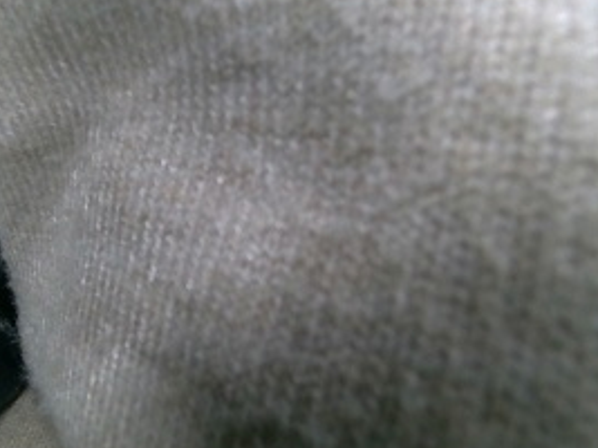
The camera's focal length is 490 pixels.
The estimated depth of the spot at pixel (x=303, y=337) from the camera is 5.6cm.
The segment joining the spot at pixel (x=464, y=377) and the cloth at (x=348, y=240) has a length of 1.9cm.
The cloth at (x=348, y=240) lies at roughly 5.6cm from the camera.
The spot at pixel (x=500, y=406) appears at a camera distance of 5.3cm.
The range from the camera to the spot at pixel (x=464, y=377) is 5.3cm.
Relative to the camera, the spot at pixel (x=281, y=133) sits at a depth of 6.1cm.
